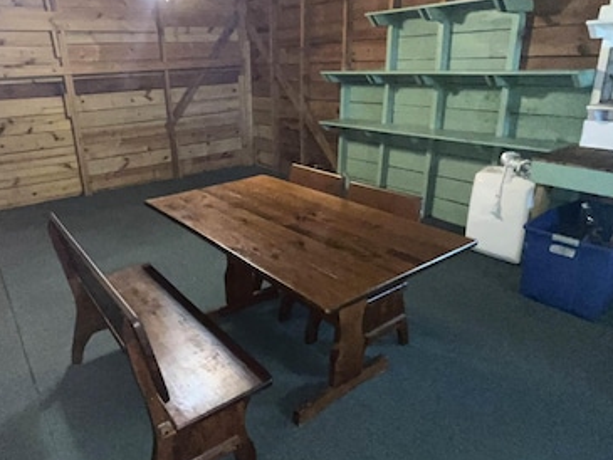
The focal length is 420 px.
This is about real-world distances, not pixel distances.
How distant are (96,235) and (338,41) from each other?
3.02 meters

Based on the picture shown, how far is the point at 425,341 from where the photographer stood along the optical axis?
7.48 feet

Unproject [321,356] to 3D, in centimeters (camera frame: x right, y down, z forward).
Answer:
(5, 62, 213)

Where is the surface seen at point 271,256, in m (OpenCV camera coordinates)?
(-0.15, 0.09, 1.61)

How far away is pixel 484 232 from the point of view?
3.09 metres

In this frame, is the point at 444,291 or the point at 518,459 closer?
the point at 518,459

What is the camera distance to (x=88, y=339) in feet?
6.34

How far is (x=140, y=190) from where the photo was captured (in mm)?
4710

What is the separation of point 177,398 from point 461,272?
217 cm

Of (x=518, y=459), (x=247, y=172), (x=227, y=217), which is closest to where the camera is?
(x=518, y=459)

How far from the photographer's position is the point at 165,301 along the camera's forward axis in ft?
5.80

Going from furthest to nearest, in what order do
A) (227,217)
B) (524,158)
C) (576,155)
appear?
(524,158), (576,155), (227,217)

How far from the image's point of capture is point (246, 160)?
5.80m

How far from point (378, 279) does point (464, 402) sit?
0.82 meters

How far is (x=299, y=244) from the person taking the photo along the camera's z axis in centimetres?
171

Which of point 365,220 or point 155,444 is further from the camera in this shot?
point 365,220

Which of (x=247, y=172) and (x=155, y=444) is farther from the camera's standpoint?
(x=247, y=172)

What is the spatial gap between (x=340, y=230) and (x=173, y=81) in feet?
13.3

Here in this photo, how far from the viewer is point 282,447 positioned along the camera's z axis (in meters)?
1.64

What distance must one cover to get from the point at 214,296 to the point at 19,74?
3246 mm

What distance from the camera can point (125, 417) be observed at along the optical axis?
171 centimetres

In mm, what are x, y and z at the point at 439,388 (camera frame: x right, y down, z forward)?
(560, 688, 1972)

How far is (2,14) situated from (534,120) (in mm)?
4692
